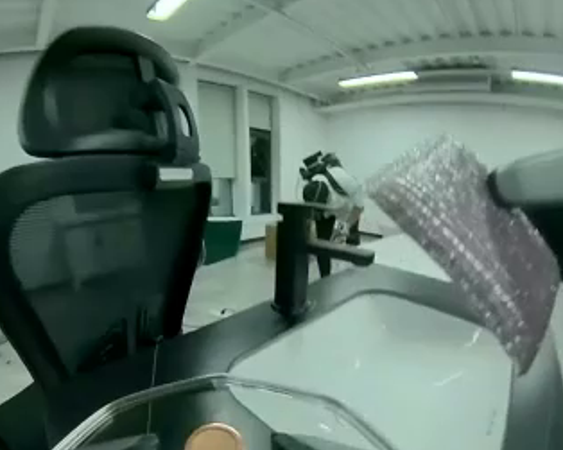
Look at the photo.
1. Let me know how far beyond pixel column 106, row 129 pixel column 311, row 97 sits along the viewing direction. Give it in centimeters. A rough figure will do. Say it as you would aloud.
five hundred twenty-two centimetres
